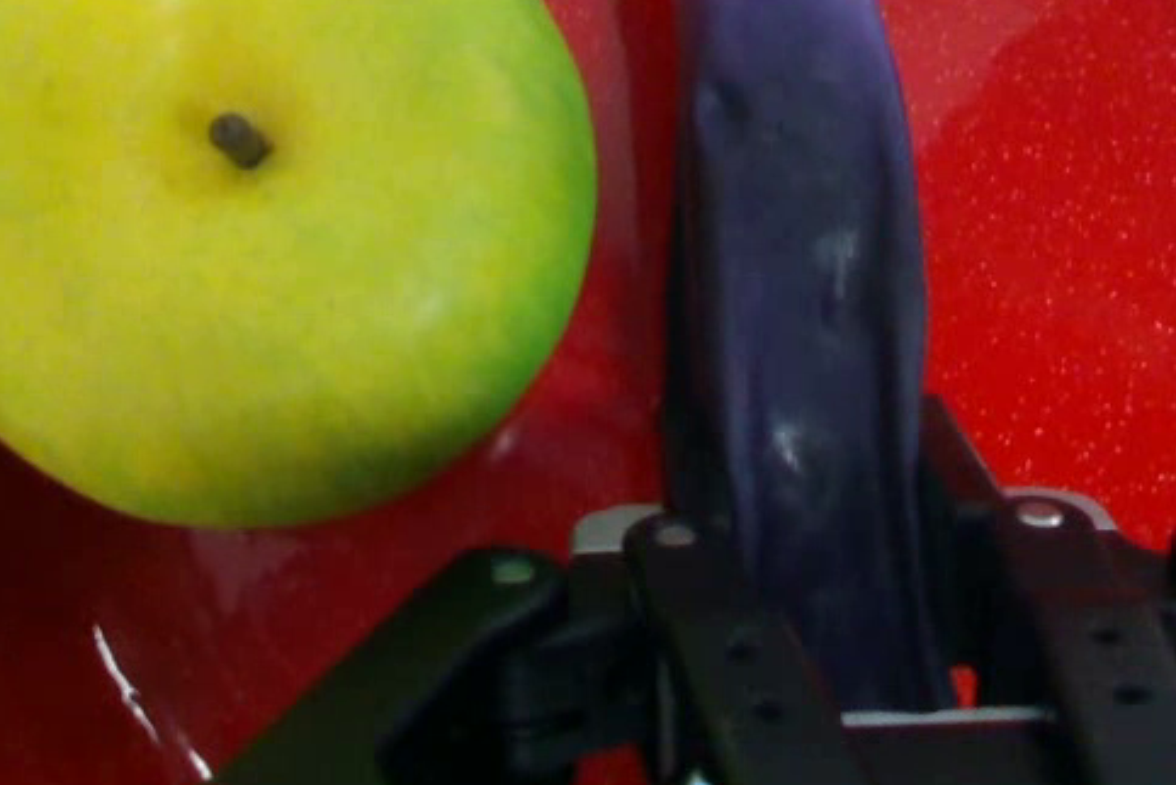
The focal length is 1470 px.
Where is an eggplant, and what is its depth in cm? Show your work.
Location: (793, 270)
Edges: (676, 232), (916, 212)
Size in the image = √((916 − 676)² + (232 − 212)²) = 241 px
Real size ≈ 2.8 cm
Distance from the camera = focal length × real size ÷ size in the image = 1470 × 2.8 ÷ 241 = 17.1 cm
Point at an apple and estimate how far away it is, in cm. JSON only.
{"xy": [241, 171], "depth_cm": 15.6}
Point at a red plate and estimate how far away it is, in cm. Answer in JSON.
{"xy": [1152, 198], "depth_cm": 23.0}
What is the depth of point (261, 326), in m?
0.15
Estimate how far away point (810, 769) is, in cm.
10.3
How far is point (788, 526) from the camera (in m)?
0.17
